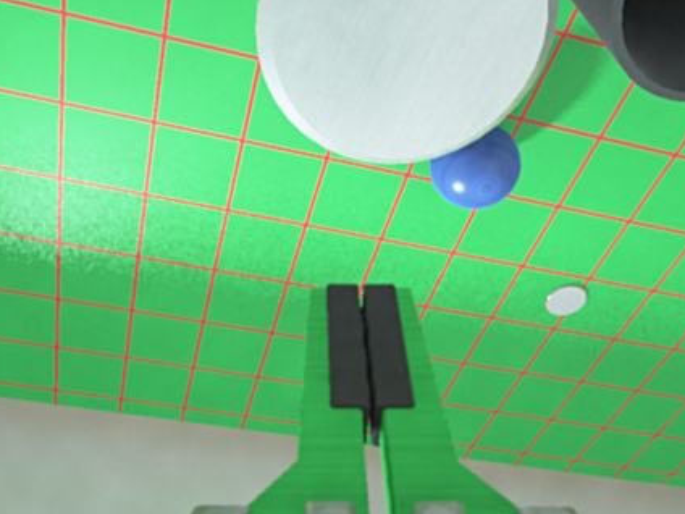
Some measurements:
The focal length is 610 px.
the ball located at (479, 170) depth from viewpoint (millimeters) ... 256
the point at (201, 15) range from camera (millimeters) ... 241
viewer distance to the coin located at (566, 299) (millimeters) ... 360
